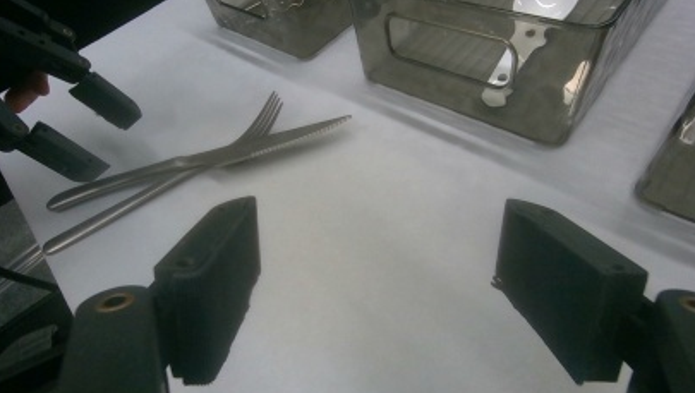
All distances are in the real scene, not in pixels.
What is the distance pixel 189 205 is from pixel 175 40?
0.236 meters

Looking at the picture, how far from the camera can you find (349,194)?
0.746ft

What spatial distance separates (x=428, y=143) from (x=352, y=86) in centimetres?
8.5

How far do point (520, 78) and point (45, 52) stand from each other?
27.9cm

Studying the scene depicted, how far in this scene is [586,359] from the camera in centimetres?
7.1

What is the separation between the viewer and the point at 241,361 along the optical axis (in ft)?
0.592

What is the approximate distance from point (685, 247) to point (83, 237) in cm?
34.3

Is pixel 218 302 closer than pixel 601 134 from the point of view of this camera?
Yes

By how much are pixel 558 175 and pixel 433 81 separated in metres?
0.094

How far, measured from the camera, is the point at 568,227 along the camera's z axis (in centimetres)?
8.2

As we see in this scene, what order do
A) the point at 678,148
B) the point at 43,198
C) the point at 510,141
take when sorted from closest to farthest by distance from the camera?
the point at 678,148
the point at 510,141
the point at 43,198

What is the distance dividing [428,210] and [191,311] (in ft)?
0.535

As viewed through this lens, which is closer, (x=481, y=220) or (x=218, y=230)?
(x=218, y=230)

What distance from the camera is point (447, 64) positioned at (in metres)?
0.235

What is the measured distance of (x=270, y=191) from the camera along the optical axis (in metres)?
0.242

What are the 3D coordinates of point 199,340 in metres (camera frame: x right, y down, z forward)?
(-0.027, 0.026, 0.067)

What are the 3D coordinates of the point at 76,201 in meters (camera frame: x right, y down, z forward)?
(-0.199, 0.004, 0.270)

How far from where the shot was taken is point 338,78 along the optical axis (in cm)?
29.9

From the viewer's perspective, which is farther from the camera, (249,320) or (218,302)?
(249,320)

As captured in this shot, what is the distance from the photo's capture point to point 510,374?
0.155m

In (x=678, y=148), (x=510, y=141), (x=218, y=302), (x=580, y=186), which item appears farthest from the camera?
(x=510, y=141)

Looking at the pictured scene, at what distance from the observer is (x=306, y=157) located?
0.254 metres

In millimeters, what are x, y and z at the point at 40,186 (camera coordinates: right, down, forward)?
(-245, -8, 292)
